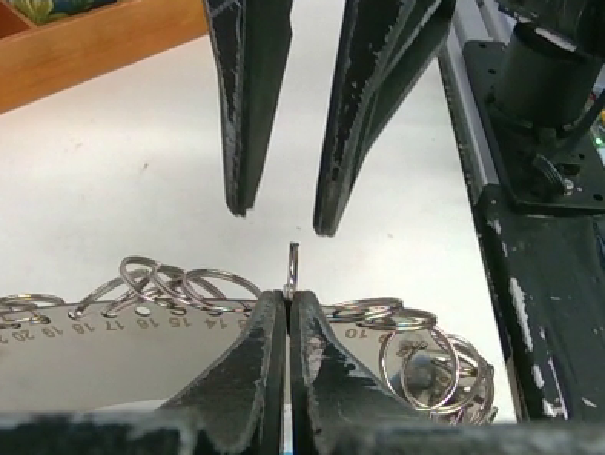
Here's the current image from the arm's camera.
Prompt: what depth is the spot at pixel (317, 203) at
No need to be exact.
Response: Approximately 6 inches.

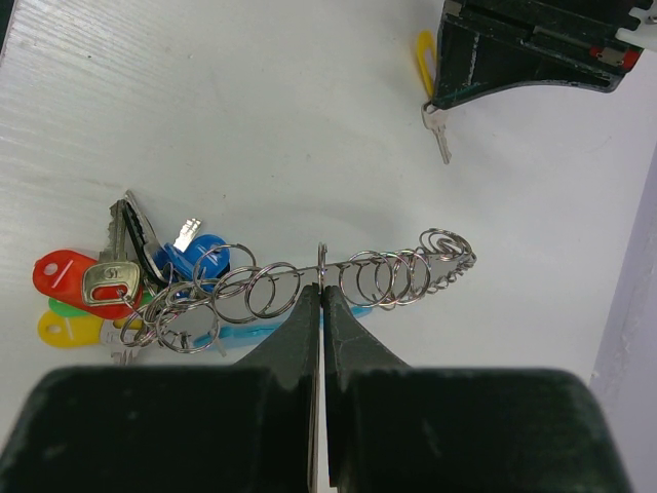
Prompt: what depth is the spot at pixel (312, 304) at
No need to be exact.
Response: Approximately 5 inches.

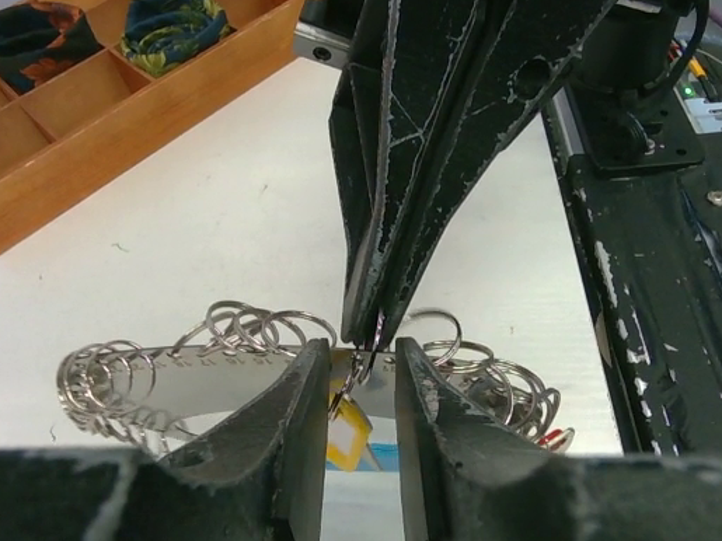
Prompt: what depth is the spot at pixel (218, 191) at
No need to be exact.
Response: Approximately 16 inches.

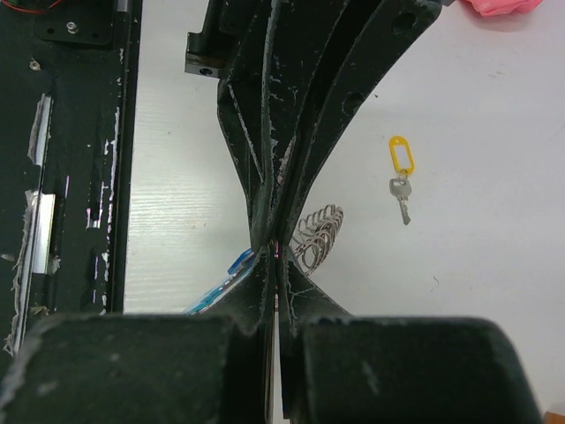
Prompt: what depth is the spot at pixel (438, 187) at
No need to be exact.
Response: Approximately 15 inches.

